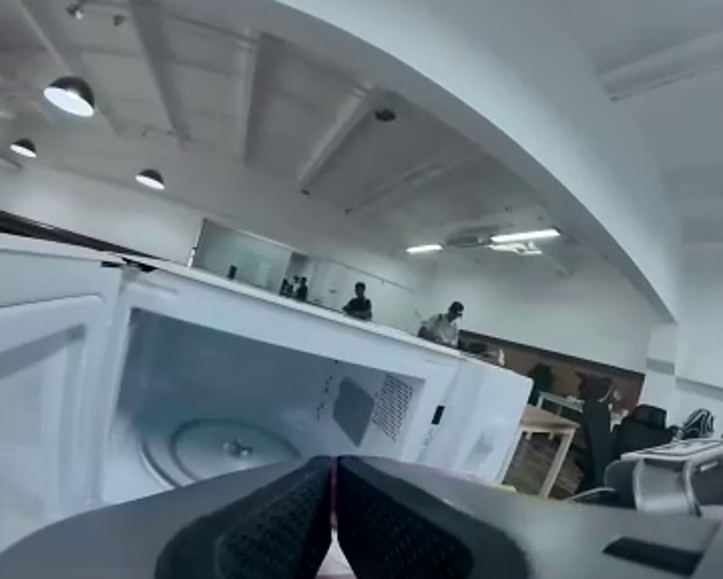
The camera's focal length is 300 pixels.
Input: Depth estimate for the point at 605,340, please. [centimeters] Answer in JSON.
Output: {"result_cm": 386.2}
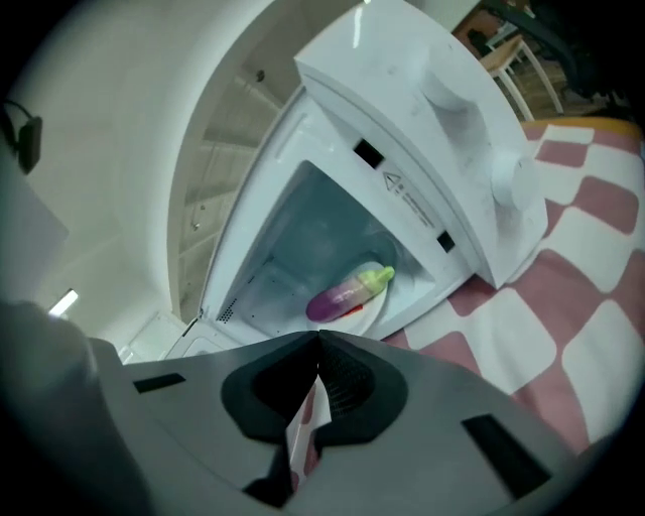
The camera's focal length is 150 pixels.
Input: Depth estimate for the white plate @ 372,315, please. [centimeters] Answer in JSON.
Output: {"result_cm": 18.9}
